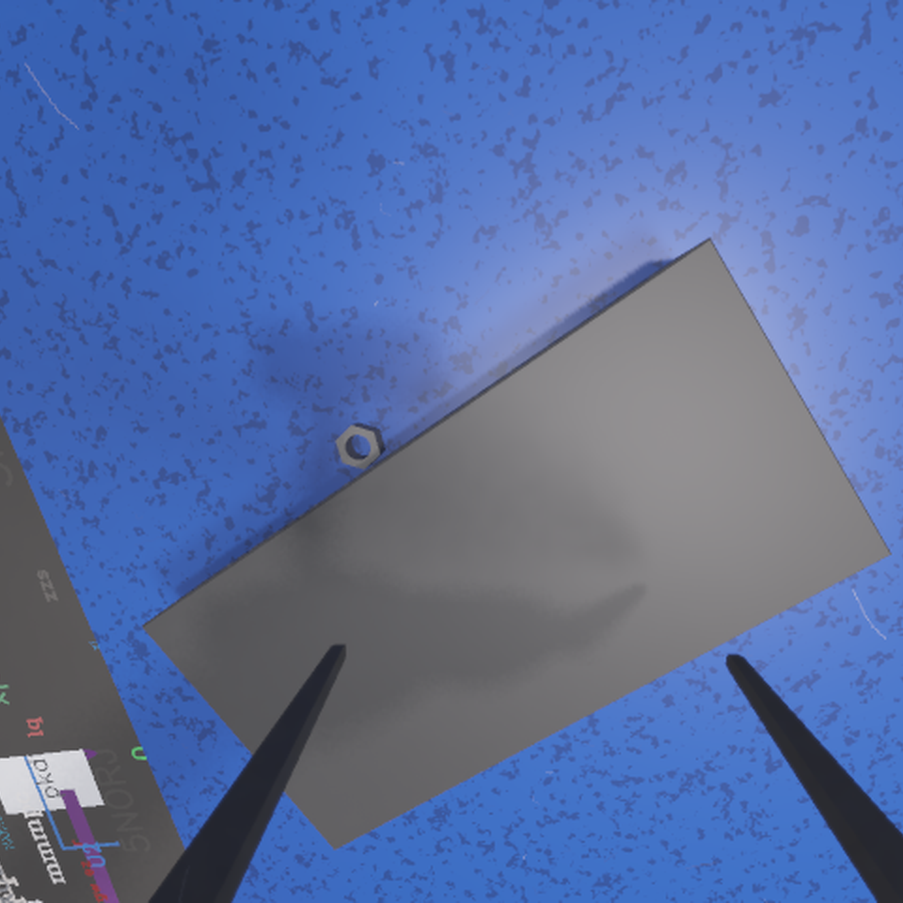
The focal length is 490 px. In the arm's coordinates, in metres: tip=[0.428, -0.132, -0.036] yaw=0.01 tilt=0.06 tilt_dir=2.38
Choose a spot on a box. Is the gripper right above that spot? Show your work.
Box: pixel (533, 554)
Going straight down, the gripper lands at: (532, 572)
Gap right in the picture ~ 0.000 m
Gap up in the picture ~ 0.007 m
Picture right, in the arm's axes = (cos(yaw), sin(yaw)) = (cos(0.01), sin(0.01)) = (1.000, 0.010)
Picture up, in the arm's axes = (-sin(yaw), cos(yaw)) = (-0.010, 1.000)
Move = gap right * picture right + gap up * picture up = 0.000 * (1.000, 0.010) + 0.007 * (-0.010, 1.000) = (0.000, 0.007) m
New position = tip + move = (0.428, -0.132) + (0.000, 0.007) = (0.428, -0.125) m
Length of the move = sqrt(0.000**2 + 0.007**2) = 0.007 m
Lined up (within 0.02 m)? 0.007 < 0.02, so yes
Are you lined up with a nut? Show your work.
Nut: pixel (348, 446)
Going straight down, the gripper lands at: (532, 572)
Gap right in the picture ~ -0.076 m
Gap up in the picture ~ 0.036 m
Picture right, in the arm's axes = (cos(yaw), sin(yaw)) = (cos(0.01), sin(0.01)) = (1.000, 0.010)
Picture up, in the arm's axes = (-sin(yaw), cos(yaw)) = (-0.010, 1.000)
Move = gap right * picture right + gap up * picture up = -0.076 * (1.000, 0.010) + 0.036 * (-0.010, 1.000) = (-0.076, 0.035) m
New position = tip + move = (0.428, -0.132) + (-0.076, 0.035) = (0.352, -0.097) m
Length of the move = sqrt((-0.076)**2 + 0.035**2) = 0.084 m
Lined up (within 0.02 m)? 0.084 >= 0.02, so no
